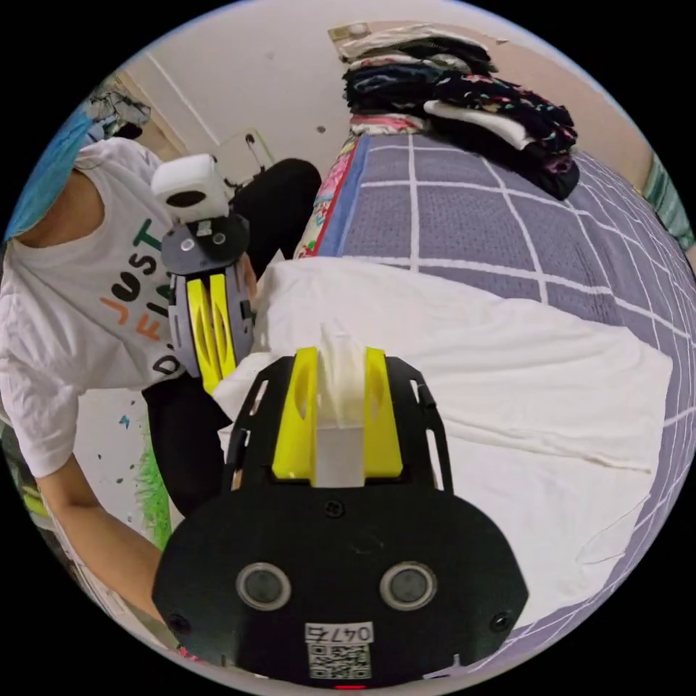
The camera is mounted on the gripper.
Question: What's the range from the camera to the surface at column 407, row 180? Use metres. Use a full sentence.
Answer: From the viewpoint of this photo, the surface at column 407, row 180 is 0.412 m away.

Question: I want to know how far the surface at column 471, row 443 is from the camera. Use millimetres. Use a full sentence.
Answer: The camera sees the surface at column 471, row 443 at a depth of 230 mm.

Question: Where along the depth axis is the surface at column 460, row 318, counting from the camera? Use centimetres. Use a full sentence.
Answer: From the lens, the surface at column 460, row 318 is about 27.3 cm away.

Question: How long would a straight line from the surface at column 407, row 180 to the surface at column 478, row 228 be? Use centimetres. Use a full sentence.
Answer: The real-world distance between the surface at column 407, row 180 and the surface at column 478, row 228 is approximately 24.8 cm.

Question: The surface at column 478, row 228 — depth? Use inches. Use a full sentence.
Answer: Seen from the camera, the surface at column 478, row 228 lies at a depth of 12.6 in.

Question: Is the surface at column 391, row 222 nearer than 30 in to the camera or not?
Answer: yes

